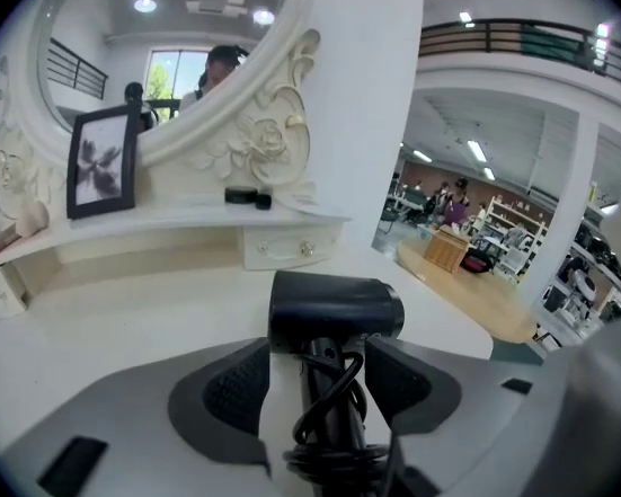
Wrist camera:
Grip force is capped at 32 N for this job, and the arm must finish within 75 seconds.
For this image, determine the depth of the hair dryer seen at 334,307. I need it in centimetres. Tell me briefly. It's 11.5 cm away.
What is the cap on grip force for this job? The grip force is capped at 32 N.
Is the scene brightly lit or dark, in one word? Bright
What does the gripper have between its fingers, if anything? A black hair dryer
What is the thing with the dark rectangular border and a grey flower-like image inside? It is a framed picture leaning near the mirror.
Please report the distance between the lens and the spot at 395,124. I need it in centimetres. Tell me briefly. 41.0 cm.
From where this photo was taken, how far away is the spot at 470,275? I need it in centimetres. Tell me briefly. Roughly 46.9 cm from the viewpoint.
